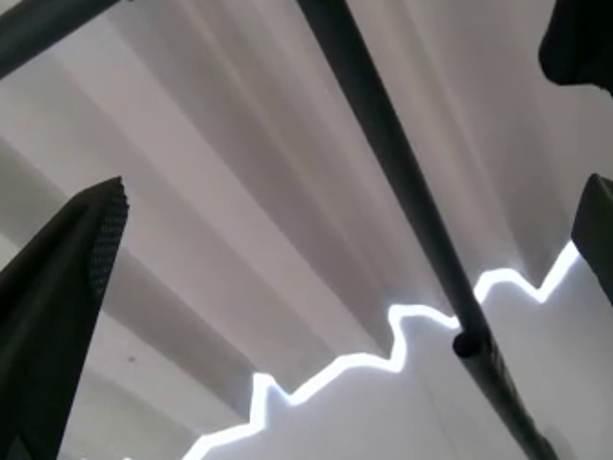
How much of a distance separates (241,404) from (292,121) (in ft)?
2.320

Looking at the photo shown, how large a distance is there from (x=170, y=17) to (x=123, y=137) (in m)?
0.195

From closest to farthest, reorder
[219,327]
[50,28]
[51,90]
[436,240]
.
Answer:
[50,28]
[436,240]
[51,90]
[219,327]

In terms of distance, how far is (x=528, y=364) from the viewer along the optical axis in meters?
1.141

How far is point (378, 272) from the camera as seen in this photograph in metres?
1.200

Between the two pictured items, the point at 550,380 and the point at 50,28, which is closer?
the point at 50,28

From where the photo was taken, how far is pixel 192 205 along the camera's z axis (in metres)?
0.961

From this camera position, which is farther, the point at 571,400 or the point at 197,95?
the point at 571,400

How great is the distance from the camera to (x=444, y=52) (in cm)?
89.1

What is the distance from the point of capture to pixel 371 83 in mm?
287

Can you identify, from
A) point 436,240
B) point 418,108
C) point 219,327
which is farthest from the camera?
point 219,327

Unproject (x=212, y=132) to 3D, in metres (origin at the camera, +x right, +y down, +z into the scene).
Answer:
(-0.139, -0.144, 0.872)

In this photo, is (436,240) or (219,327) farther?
(219,327)

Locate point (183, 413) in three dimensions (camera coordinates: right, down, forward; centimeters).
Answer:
(-27.1, 40.2, 131.2)

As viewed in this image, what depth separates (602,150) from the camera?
3.659ft

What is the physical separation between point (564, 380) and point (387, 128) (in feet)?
3.136

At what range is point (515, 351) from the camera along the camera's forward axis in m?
1.163

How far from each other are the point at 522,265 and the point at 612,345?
0.736 ft

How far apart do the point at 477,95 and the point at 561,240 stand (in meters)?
0.446

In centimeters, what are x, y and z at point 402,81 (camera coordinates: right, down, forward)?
(14.6, -22.9, 90.6)

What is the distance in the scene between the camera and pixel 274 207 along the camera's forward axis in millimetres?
1003

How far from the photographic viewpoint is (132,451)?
1.372 m

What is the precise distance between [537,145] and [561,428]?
50.5cm
